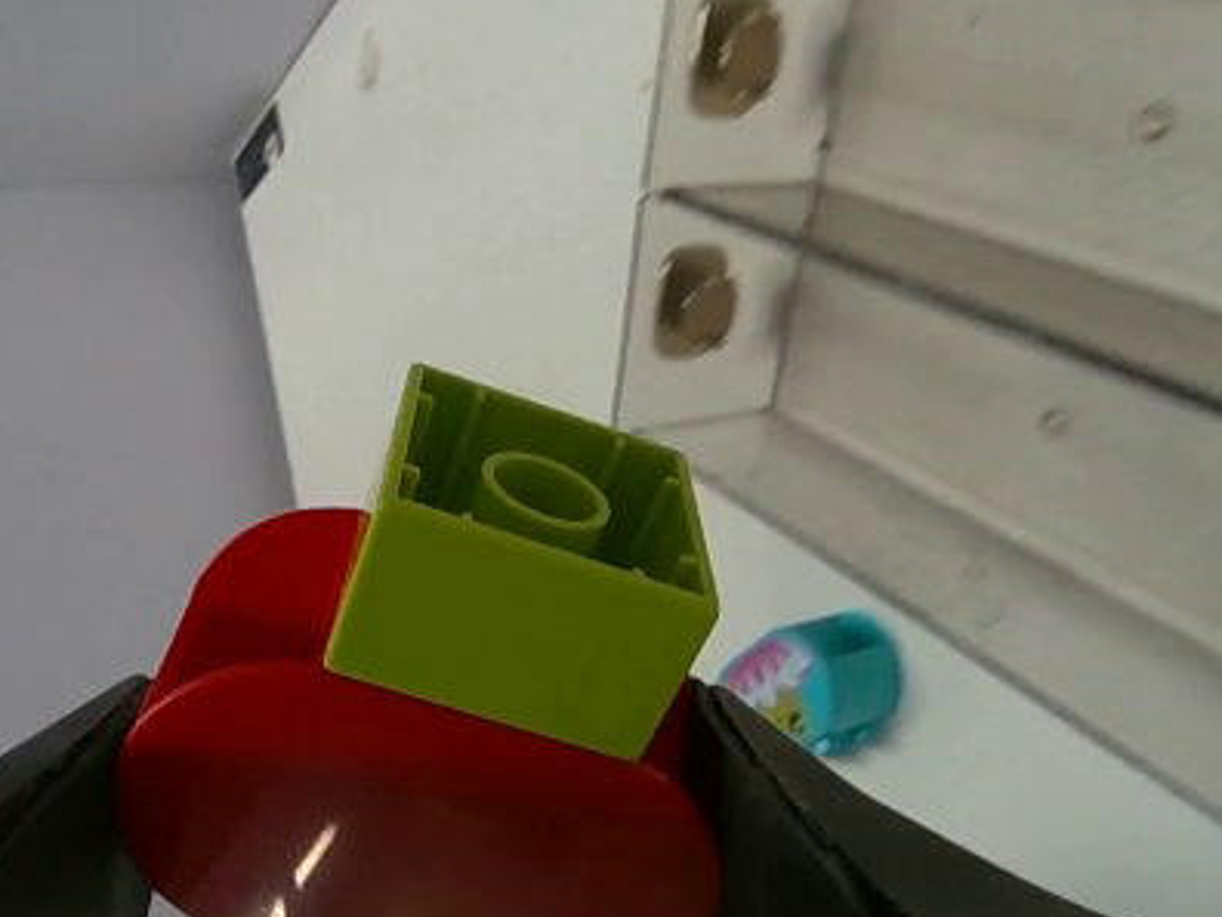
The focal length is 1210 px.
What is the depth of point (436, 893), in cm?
12.6
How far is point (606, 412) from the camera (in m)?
0.523
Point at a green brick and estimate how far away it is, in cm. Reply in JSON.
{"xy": [532, 588], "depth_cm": 10.5}
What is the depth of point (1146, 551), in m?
0.311
